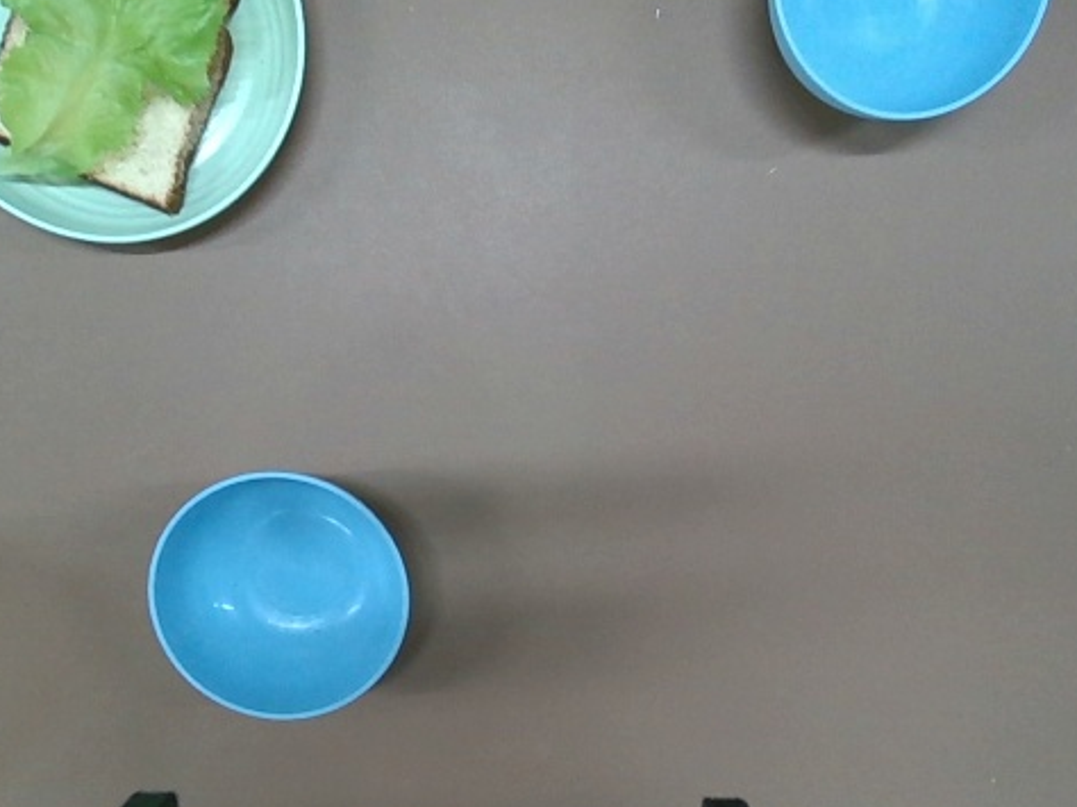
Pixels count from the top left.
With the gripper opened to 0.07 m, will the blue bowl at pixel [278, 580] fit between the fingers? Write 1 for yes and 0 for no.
0
